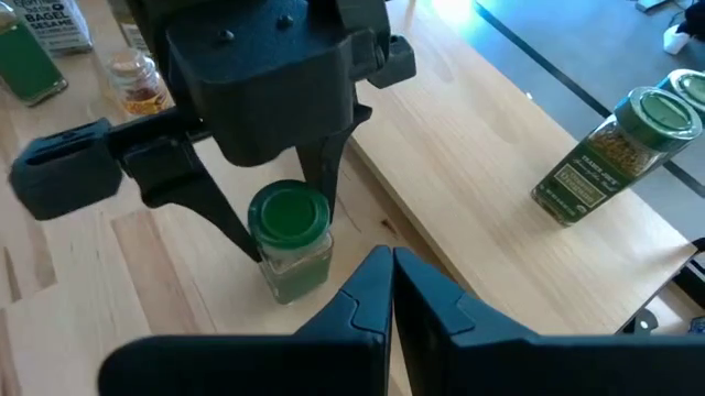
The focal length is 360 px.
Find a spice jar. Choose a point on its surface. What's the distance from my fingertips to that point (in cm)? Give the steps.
Where the fingertips would meet: at (393, 259), depth ~ 10.9 cm
Spice jar: at (652, 127), depth ~ 20.9 cm
Forward = object depth - fingertip depth = 20.9 - 10.9 = 10.0 cm
Right of the fingertips ~ 16.3 cm
Down from the fingertips ~ -6.1 cm
Total distance = sqrt(forward**2 + right**2 + down**2) = sqrt(10.0**2 + 16.3**2 + (-6.1)**2) = 20.1 cm
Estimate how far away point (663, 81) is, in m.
0.238
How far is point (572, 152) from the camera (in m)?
0.257
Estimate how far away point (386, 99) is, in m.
0.343
